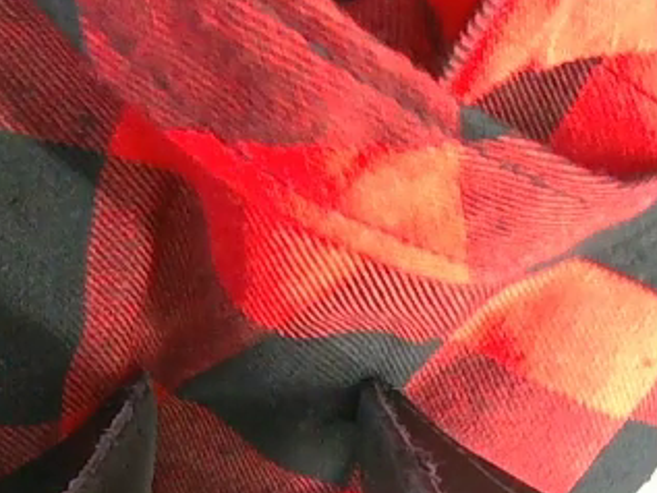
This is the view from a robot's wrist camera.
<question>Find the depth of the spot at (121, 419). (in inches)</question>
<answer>4.5</answer>
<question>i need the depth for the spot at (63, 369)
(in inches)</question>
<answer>4.5</answer>
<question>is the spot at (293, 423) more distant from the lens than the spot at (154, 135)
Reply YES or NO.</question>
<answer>YES</answer>
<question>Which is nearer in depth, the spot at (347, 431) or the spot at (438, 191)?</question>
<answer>spot at (438, 191)</answer>
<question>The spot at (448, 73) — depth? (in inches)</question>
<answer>4.4</answer>
